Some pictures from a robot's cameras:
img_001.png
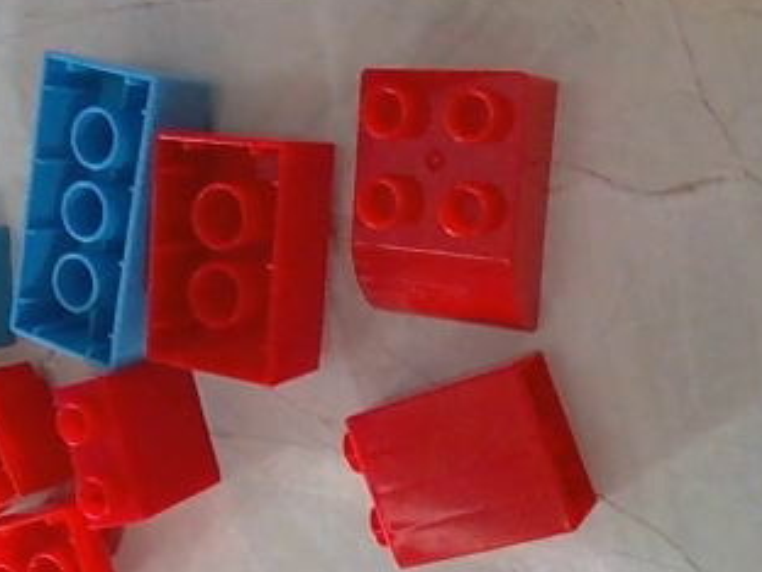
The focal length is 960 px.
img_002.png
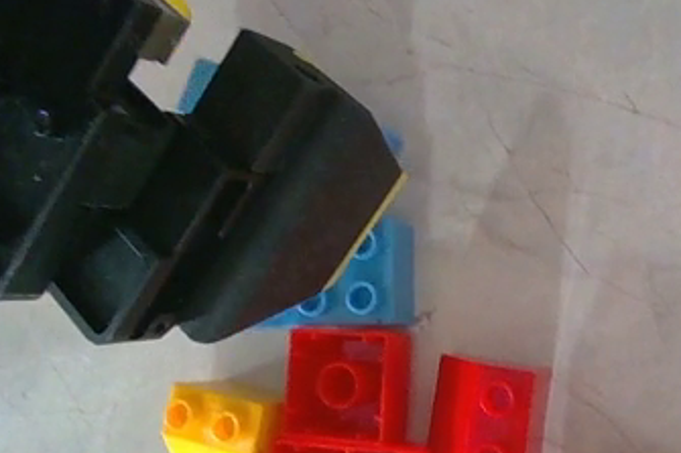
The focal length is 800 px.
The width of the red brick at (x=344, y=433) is 36 mm.
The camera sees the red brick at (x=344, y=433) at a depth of 230 mm.
